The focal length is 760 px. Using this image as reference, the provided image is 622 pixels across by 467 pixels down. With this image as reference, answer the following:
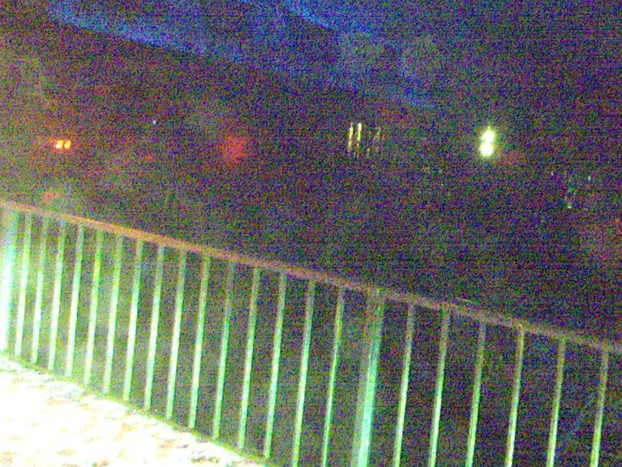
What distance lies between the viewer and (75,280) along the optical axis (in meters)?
12.8

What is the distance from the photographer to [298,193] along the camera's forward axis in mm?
12903

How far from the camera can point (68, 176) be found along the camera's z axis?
14.3 metres

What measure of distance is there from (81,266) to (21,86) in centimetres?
966

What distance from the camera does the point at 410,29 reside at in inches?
805

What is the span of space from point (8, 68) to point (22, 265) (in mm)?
11384

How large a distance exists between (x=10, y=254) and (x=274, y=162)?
4.89 m

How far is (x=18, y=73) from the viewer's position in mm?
20820

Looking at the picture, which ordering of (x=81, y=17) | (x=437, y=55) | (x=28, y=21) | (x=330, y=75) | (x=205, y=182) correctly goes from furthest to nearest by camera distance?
(x=437, y=55), (x=81, y=17), (x=330, y=75), (x=205, y=182), (x=28, y=21)

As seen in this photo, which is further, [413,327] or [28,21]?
[413,327]

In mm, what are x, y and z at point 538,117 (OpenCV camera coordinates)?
(7615, -3747, 24937)

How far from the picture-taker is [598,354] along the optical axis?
10.3 meters

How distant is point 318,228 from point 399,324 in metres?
10.2

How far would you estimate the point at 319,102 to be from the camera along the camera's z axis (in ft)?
56.4

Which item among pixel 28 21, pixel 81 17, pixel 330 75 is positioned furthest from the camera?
pixel 81 17

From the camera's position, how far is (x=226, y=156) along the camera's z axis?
1259 centimetres

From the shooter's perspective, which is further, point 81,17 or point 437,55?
point 437,55

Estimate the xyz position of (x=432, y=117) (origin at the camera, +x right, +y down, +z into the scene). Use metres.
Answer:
(4.33, -4.01, 26.81)

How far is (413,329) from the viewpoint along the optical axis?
77.4ft

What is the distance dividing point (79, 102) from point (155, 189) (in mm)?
3659

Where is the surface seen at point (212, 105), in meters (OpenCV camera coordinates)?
(-1.55, -1.97, 11.97)

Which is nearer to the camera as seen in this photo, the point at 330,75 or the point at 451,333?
the point at 330,75

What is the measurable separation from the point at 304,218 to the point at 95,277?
376cm
